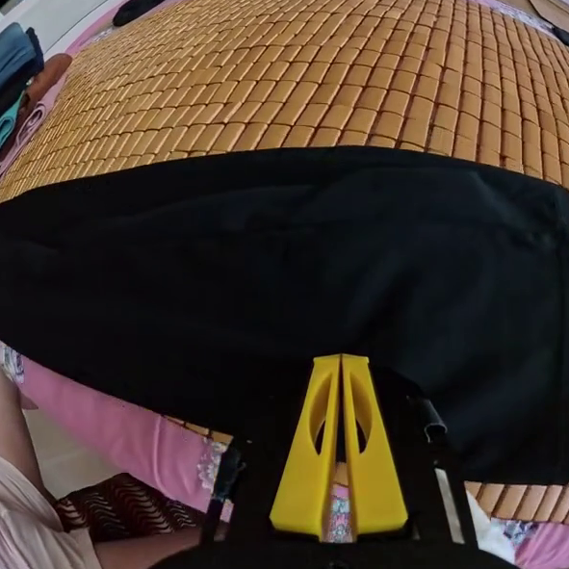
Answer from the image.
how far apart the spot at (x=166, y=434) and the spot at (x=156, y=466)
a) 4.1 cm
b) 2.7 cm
a
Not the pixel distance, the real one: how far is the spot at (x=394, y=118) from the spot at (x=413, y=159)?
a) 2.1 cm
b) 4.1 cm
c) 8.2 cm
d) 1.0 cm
c
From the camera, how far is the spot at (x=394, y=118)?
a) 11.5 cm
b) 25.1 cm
b
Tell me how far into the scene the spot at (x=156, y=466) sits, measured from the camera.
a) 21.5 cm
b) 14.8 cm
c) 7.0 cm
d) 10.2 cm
a
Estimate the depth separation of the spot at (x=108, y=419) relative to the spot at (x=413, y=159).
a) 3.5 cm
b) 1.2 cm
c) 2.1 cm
a
